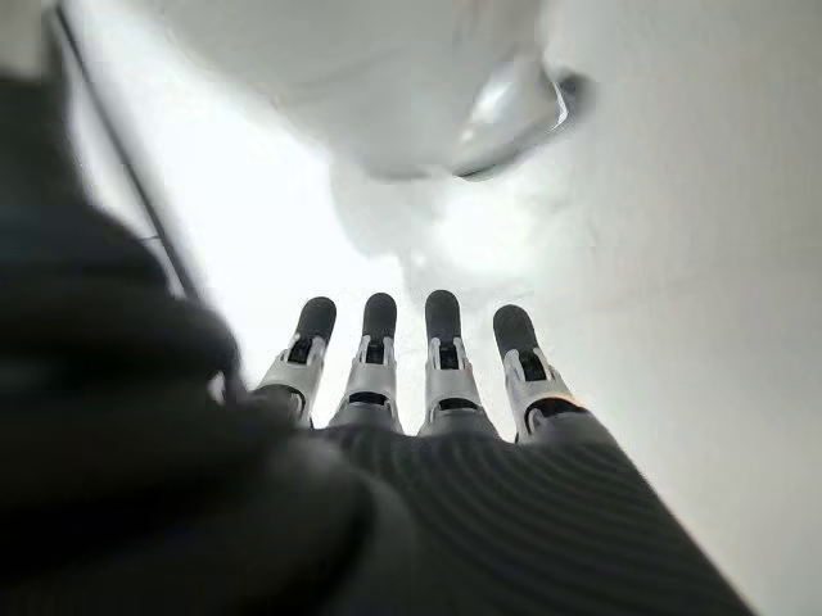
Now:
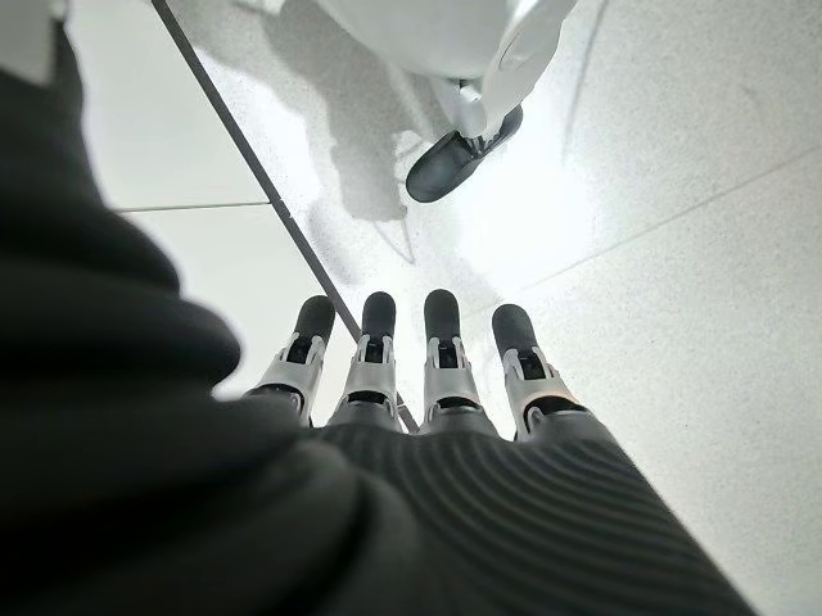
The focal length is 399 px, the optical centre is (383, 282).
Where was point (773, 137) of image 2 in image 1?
[616, 280]
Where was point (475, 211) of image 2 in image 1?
[359, 284]
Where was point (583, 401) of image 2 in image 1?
hidden
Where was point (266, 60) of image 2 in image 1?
[182, 98]
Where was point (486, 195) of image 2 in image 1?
[369, 272]
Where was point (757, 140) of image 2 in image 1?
[601, 279]
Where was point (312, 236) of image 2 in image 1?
[204, 273]
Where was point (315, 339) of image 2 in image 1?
on the gripper
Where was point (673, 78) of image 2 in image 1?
[541, 210]
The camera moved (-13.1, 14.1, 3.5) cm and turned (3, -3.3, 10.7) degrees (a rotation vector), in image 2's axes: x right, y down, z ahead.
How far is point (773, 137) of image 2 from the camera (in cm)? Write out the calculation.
Match in image 1: (616, 280)
Lens distortion: too large to triangulate
Depth by eye ≈ 50.9 cm
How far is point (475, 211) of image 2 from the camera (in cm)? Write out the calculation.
Match in image 1: (359, 284)
Lens distortion: small
Corrected for the turn = (359, 284) rotated by (-3, 3.3, -10.7) degrees = (385, 307)
Parallax in y = 307 − 211 = 96 px
Pixels from centre = 307 − 282 = 25 px
Depth = (focal length × move down − pixels from centre × move ahead) ÷ parallax = (399 × 14.1 − 25 × 3.5) ÷ 96 = (5625.9 − 87.5) ÷ 96 = 5538.4 ÷ 96 = 57.7 cm
